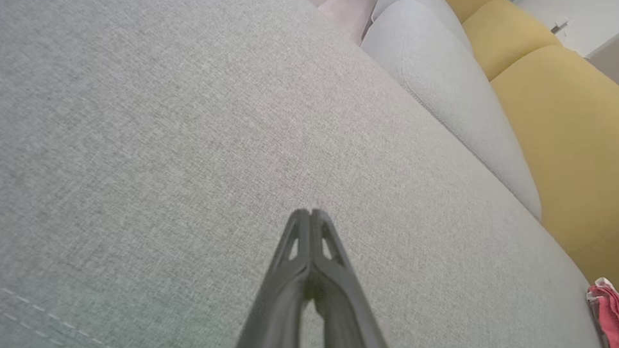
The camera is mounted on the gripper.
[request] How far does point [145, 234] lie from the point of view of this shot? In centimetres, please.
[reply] I'd say 14.4 centimetres.
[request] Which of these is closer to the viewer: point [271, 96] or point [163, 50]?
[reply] It looks like point [163, 50] is nearer.
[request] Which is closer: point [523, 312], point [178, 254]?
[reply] Point [178, 254] is nearer the lens.
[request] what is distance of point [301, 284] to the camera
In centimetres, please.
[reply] Estimated at 7.3 centimetres.
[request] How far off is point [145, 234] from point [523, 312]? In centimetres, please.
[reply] Straight line: 34.1 centimetres.
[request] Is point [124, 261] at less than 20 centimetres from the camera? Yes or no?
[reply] yes
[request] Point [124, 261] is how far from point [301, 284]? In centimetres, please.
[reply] 10.3 centimetres or so.
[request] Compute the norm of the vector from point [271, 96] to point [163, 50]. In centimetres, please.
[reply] About 7.5 centimetres, straight-line.
